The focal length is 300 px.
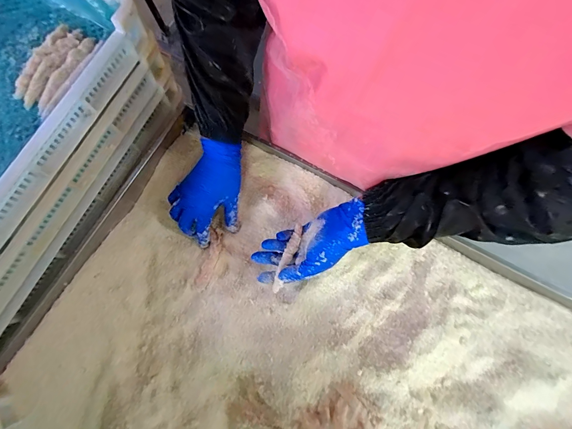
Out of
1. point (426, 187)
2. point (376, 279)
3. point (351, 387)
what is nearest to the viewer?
point (426, 187)

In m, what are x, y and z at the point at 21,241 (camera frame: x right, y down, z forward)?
(-0.327, 0.034, 0.370)

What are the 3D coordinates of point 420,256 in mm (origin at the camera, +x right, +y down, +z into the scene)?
(222, 70, 493)

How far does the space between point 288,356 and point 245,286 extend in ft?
0.405

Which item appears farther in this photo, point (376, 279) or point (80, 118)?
point (376, 279)

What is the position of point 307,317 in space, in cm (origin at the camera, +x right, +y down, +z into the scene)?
(3.4, 16.3, 47.1)

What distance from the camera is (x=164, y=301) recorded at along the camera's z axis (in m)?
0.486

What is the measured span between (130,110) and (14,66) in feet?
0.477

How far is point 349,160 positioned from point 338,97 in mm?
111

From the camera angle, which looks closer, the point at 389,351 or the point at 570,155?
the point at 570,155

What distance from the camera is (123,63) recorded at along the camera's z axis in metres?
0.409

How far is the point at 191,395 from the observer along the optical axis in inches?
18.03

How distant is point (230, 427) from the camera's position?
456mm

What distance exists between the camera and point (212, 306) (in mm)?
472

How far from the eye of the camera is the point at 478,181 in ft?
1.035

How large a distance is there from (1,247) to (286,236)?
0.349 metres

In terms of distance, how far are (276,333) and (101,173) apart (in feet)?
1.159

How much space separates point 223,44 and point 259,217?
0.826ft

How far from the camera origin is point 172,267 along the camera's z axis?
49.5cm

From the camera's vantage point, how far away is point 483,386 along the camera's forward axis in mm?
455

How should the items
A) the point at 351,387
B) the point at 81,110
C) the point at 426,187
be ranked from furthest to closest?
the point at 351,387 > the point at 81,110 > the point at 426,187

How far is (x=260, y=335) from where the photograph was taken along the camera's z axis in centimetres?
46.0

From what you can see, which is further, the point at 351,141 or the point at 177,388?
the point at 177,388
